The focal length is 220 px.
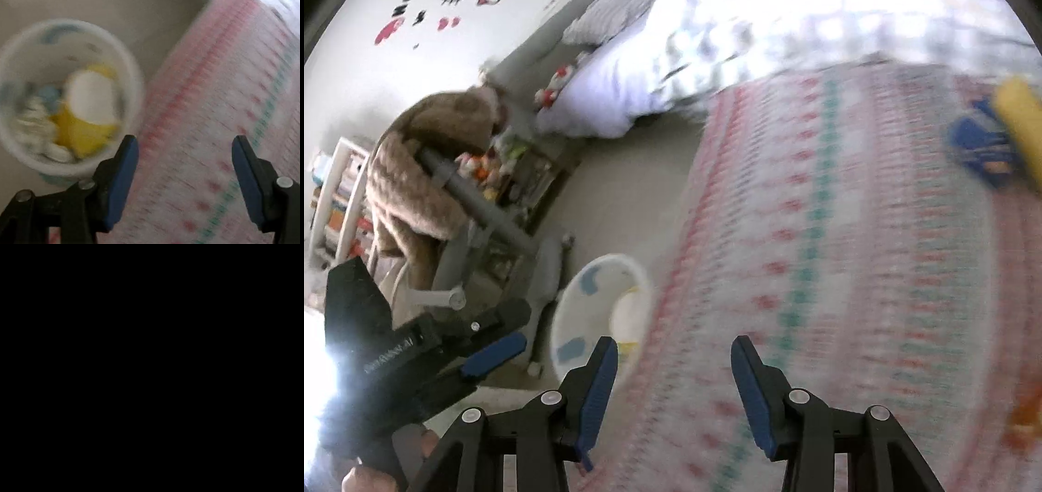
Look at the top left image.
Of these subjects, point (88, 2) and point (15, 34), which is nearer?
point (15, 34)

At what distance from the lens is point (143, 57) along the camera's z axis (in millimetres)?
613

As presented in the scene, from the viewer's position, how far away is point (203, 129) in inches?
10.16

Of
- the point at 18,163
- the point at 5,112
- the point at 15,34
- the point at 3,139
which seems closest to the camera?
the point at 3,139

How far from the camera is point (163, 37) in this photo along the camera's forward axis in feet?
2.12

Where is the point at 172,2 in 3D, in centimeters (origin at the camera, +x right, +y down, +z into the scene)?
(6.9, -41.3, 68.8)

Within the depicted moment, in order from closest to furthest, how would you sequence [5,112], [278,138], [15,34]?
[5,112]
[278,138]
[15,34]

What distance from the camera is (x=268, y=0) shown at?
1.079 feet

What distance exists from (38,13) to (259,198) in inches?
27.61

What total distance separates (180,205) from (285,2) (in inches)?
14.78

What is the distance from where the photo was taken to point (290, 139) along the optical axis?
29.4cm

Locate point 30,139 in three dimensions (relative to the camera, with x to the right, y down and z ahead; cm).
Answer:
(-15.5, 2.8, 25.6)

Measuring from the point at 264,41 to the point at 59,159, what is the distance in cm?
37.1

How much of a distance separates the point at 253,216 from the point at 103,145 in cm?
22.0

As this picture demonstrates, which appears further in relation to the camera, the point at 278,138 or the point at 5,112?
the point at 278,138

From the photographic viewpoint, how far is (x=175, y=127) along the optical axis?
0.814ft

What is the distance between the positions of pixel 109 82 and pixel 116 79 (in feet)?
0.04

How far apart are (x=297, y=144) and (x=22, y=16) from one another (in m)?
0.76

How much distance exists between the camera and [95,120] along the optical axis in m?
0.27

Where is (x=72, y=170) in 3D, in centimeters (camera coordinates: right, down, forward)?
(-8.2, 5.2, 21.9)

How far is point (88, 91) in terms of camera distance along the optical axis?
0.27 m

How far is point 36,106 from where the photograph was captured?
11.19 inches

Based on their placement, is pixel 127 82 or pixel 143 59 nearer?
pixel 127 82
